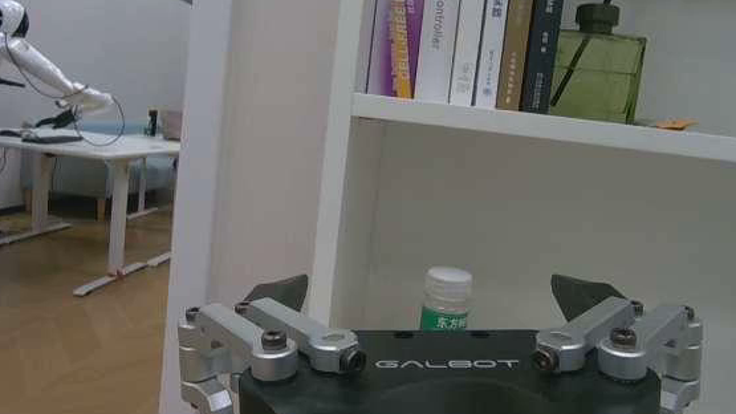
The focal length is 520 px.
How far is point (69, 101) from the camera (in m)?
2.474
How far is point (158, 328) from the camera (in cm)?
234.7
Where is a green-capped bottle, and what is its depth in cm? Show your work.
Pixel: (446, 297)
Edge pixels: (424, 297), (468, 302)
Apparent span = sqrt((468 - 424)^2 + (302 - 297)^2) = 44 px
Actual span: about 3.7 cm
Depth = focal length * actual span / apparent span = 520 * 3.7 / 44 = 43.7 cm
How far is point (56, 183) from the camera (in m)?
3.789
